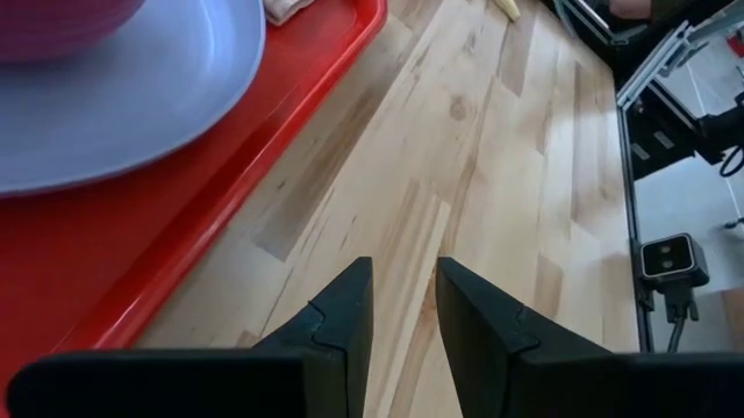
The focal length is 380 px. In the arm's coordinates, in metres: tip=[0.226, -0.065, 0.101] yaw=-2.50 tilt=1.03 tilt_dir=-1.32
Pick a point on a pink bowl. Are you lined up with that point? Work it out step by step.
Pink bowl: at (50, 28)
Spot straight below the gripper: (281, 347)
Error right in the image ~ -0.120 m
Error up in the image ~ 0.083 m
Image right, in the arm's axes = (cos(yaw), sin(yaw)) = (cos(-2.50), sin(-2.50)) = (-0.801, -0.598)
Image up, in the arm's axes = (-sin(yaw), cos(yaw)) = (0.598, -0.801)
Move = error right * image right + error up * image up = -0.120 * (-0.801, -0.598) + 0.083 * (0.598, -0.801) = (0.146, 0.005) m
Goal = tip + move = (0.226, -0.065) + (0.146, 0.005) = (0.372, -0.060) m
Distance to move = sqrt(0.146**2 + 0.005**2) = 0.146 m
Lined up (within 0.02 m)? 0.146 >= 0.02, so no
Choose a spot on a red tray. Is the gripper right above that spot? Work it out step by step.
Red tray: at (105, 242)
Spot straight below the gripper: (281, 347)
Error right in the image ~ -0.087 m
Error up in the image ~ 0.035 m
Image right, in the arm's axes = (cos(yaw), sin(yaw)) = (cos(-2.50), sin(-2.50)) = (-0.801, -0.598)
Image up, in the arm's axes = (-sin(yaw), cos(yaw)) = (0.598, -0.801)
Move = error right * image right + error up * image up = -0.087 * (-0.801, -0.598) + 0.035 * (0.598, -0.801) = (0.091, 0.024) m
Goal = tip + move = (0.226, -0.065) + (0.091, 0.024) = (0.317, -0.041) m
Distance to move = sqrt(0.091**2 + 0.024**2) = 0.094 m
Lined up (within 0.02 m)? 0.094 >= 0.02, so no
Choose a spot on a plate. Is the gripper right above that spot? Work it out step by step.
Plate: at (105, 108)
Spot straight below the gripper: (281, 347)
Error right in the image ~ -0.108 m
Error up in the image ~ 0.101 m
Image right, in the arm's axes = (cos(yaw), sin(yaw)) = (cos(-2.50), sin(-2.50)) = (-0.801, -0.598)
Image up, in the arm's axes = (-sin(yaw), cos(yaw)) = (0.598, -0.801)
Move = error right * image right + error up * image up = -0.108 * (-0.801, -0.598) + 0.101 * (0.598, -0.801) = (0.147, -0.016) m
Goal = tip + move = (0.226, -0.065) + (0.147, -0.016) = (0.373, -0.081) m
Distance to move = sqrt(0.147**2 + (-0.016)**2) = 0.148 m
Lined up (within 0.02 m)? 0.148 >= 0.02, so no
